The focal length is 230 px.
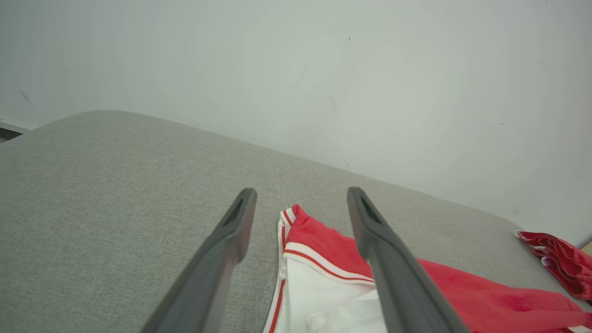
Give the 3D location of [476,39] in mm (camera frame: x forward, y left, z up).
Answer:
(573, -477, 364)

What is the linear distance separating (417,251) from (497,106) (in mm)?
655

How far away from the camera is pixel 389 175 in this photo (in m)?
0.772

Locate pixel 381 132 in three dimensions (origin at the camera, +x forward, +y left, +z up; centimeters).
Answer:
(69.3, -26.2, 13.7)

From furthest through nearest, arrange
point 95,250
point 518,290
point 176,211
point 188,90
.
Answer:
point 188,90 > point 518,290 > point 176,211 > point 95,250

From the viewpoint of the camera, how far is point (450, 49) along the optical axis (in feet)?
1.919

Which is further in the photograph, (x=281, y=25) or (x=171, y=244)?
(x=281, y=25)

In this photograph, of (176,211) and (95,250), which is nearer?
(95,250)

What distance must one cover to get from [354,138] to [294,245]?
55.2cm

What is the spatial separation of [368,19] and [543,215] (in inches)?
42.34

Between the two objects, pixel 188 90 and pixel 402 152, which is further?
pixel 402 152

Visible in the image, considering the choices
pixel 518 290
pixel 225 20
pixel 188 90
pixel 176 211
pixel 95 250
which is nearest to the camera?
pixel 95 250

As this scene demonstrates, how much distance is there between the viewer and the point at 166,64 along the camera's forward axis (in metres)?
0.587

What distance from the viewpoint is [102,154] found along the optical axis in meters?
0.282

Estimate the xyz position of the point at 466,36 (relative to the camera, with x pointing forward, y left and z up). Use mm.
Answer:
(570, -447, 370)

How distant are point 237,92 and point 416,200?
1.728 ft

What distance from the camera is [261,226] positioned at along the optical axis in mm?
254

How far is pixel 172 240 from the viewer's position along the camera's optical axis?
0.687ft

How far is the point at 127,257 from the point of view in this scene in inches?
7.29

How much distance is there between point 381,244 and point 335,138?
2.127ft

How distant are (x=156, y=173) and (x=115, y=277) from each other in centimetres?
14.0

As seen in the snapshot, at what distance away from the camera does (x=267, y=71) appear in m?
0.601

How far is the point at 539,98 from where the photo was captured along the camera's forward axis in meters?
0.650
